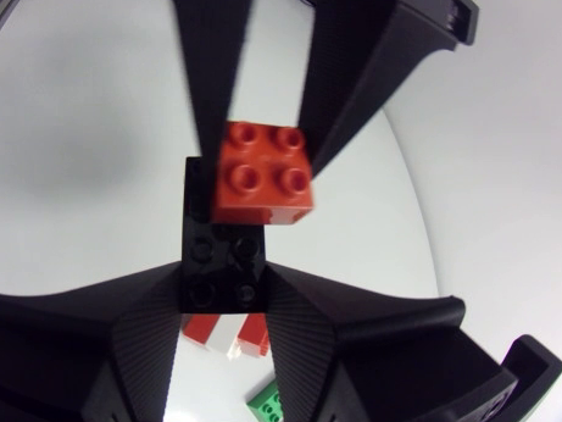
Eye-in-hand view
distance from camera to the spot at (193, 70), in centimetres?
5.6 centimetres.
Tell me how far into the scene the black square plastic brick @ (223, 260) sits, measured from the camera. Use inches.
4.0 inches.
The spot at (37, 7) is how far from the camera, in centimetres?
17.4 centimetres.
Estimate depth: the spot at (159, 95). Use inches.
10.5 inches.
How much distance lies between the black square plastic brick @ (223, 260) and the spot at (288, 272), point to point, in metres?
0.027 metres.
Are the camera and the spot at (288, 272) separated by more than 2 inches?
Yes.
